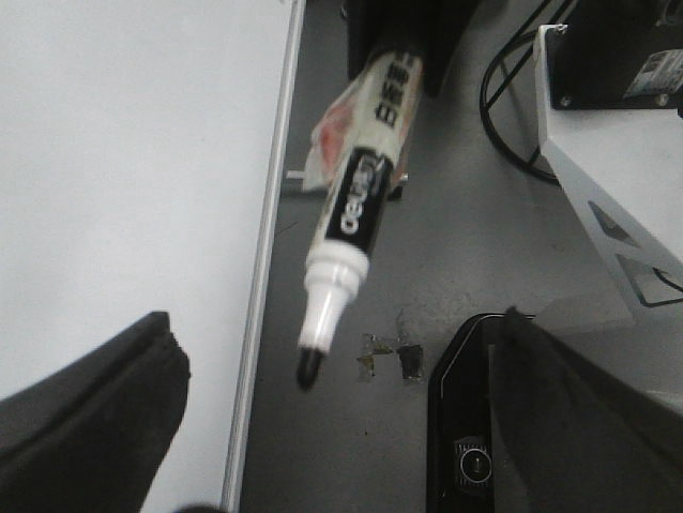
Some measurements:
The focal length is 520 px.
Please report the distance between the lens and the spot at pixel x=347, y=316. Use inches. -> 45.1 inches
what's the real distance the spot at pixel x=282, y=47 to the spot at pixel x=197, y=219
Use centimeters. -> 23.5 centimeters
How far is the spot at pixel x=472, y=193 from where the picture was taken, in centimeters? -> 123.6 centimeters
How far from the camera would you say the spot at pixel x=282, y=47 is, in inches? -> 21.6 inches
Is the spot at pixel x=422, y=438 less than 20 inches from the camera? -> Nope
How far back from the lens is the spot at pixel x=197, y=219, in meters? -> 0.422 meters
